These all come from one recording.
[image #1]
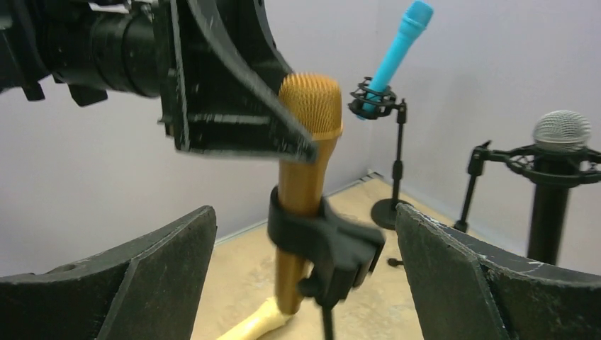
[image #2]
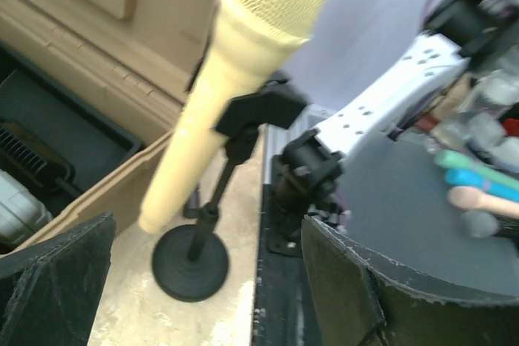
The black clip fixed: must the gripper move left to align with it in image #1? No
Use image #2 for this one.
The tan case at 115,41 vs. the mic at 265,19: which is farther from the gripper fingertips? The tan case
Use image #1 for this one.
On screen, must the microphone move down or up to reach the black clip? Down
